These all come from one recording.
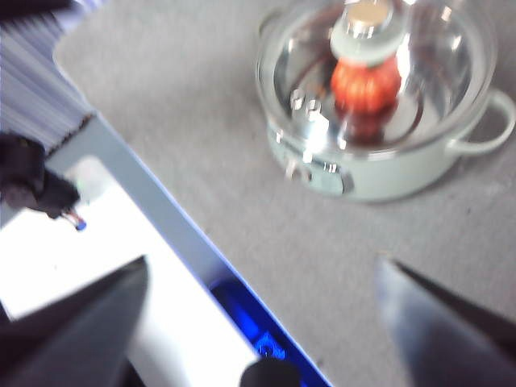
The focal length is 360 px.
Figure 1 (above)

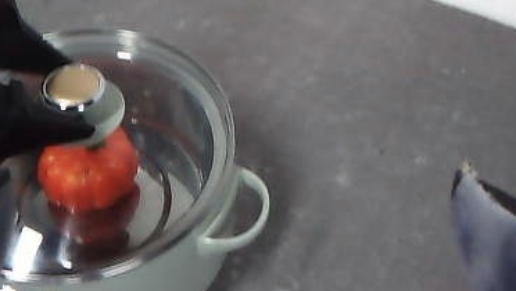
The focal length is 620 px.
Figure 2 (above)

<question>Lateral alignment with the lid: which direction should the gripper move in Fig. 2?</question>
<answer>left</answer>
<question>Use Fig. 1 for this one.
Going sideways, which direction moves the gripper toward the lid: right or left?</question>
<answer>right</answer>
